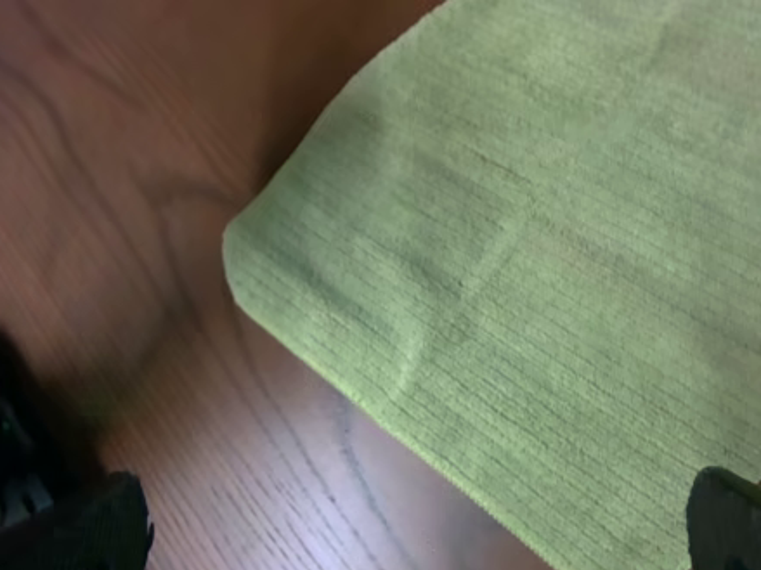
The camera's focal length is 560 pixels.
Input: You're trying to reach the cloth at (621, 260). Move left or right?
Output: Right
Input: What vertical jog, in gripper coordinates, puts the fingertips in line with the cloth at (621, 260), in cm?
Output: 2.4 cm down
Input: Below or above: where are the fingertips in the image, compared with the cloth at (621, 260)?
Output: Below
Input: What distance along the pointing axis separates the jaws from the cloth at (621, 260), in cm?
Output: 19.6 cm
